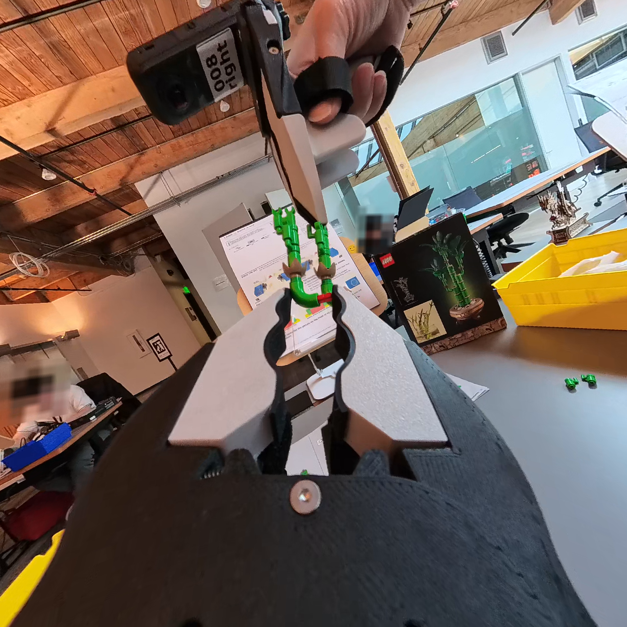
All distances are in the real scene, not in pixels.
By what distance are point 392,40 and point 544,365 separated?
0.47 m

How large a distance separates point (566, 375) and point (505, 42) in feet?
22.90

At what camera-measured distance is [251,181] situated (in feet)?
14.93

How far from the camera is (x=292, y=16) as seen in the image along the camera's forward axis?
8.865 feet

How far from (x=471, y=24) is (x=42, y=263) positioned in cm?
764.4

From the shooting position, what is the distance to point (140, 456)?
0.06 metres

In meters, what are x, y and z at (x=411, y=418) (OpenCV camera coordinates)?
(0.026, 0.027, 0.068)

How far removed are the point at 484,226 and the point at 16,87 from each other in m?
4.05

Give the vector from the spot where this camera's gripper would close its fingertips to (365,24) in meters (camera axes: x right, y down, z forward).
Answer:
(0.034, -0.170, 0.015)

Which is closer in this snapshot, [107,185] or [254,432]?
[254,432]

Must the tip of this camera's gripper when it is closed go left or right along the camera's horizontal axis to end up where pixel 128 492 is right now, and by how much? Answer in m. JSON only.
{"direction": "left", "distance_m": 0.038}

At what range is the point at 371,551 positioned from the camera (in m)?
0.04

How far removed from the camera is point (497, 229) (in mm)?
2759

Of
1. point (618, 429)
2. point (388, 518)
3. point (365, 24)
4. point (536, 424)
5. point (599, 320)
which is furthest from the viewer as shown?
point (599, 320)

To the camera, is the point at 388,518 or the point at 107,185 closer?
the point at 388,518

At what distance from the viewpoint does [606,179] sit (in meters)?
4.02

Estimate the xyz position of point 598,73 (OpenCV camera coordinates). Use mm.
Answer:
(1098, -926, 1014)

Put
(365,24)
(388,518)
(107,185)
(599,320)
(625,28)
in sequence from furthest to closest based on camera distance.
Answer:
(625,28)
(107,185)
(599,320)
(365,24)
(388,518)

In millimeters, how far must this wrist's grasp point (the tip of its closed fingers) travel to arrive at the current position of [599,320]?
529

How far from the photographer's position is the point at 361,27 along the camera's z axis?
0.551 ft

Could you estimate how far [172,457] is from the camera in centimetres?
6.1

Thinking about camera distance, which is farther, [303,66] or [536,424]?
[536,424]

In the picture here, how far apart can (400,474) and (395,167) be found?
11.763ft

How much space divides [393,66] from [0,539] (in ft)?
14.67

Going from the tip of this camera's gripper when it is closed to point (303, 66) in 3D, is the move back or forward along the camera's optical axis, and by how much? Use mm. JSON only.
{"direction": "forward", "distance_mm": 28}

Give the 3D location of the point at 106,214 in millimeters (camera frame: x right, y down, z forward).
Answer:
(-3660, -1757, 4647)

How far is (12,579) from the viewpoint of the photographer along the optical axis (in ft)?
6.12
